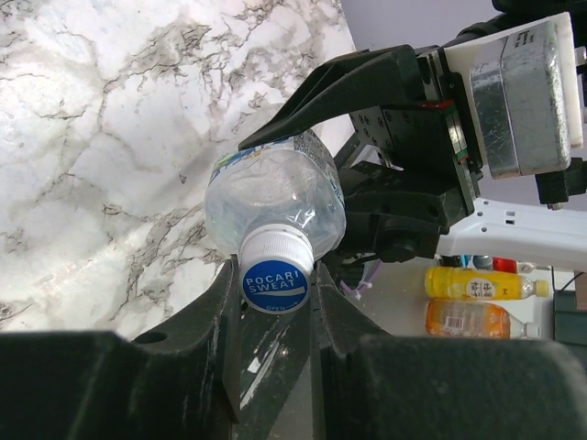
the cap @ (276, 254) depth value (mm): 135
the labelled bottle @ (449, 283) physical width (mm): 55
